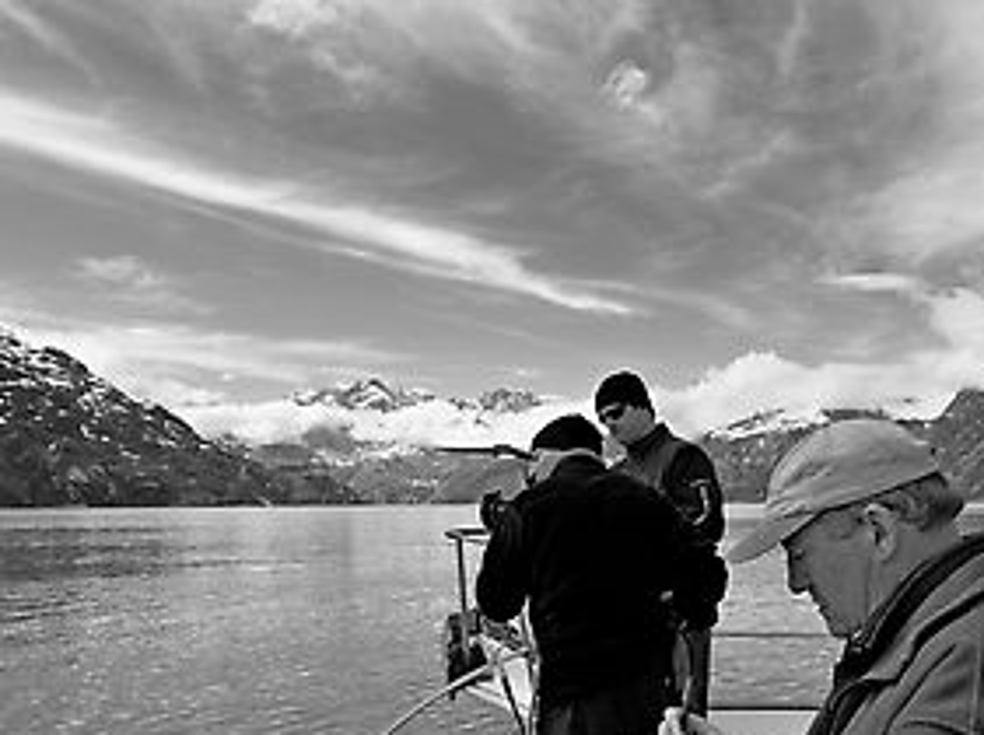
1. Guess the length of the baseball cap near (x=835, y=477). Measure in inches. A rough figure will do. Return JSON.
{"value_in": 11}
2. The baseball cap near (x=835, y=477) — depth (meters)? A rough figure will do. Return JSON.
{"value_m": 1.21}
